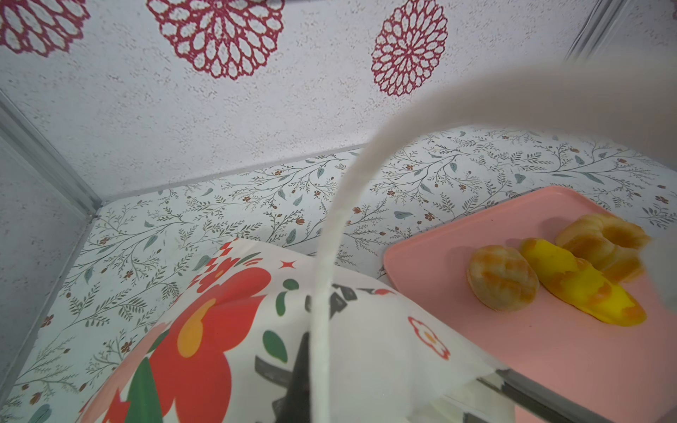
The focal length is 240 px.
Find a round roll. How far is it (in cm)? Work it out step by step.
Position in the image: (501, 279)
Edge pixels: (475, 295), (526, 261)
Size in the image = sqrt((526 - 475)^2 + (295 - 261)^2) = 61 px
Actual size ≈ 7.3 cm
Depth = focal length * actual size / size in the image = 240 * 7.3 / 61 = 28.7 cm
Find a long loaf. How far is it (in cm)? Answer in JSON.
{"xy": [582, 286], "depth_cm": 28.8}
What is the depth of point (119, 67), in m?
0.399
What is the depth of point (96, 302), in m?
0.354
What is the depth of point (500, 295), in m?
0.286
